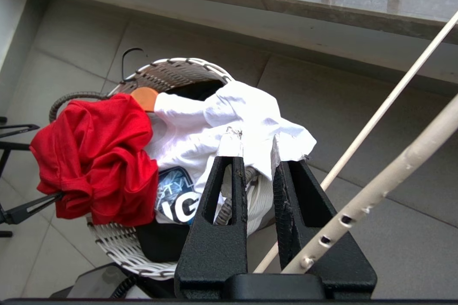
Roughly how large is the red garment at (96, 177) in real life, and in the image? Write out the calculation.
Actual span ≈ 18.8 cm
Edge pixels: (85, 101), (103, 223)
Span in pixels = √((103 - 85)² + (223 - 101)²) = 123 px
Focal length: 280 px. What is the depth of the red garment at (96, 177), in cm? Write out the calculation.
Distance = focal length × actual span / span in pixels = 280 × 18.8 / 123 = 42.8 cm
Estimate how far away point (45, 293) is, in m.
1.045
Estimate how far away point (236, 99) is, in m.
0.337
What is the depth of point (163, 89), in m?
0.523
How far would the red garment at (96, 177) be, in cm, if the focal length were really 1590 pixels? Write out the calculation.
Distance = focal length × actual span / span in pixels = 1590 × 18.8 / 123 = 243.0 cm
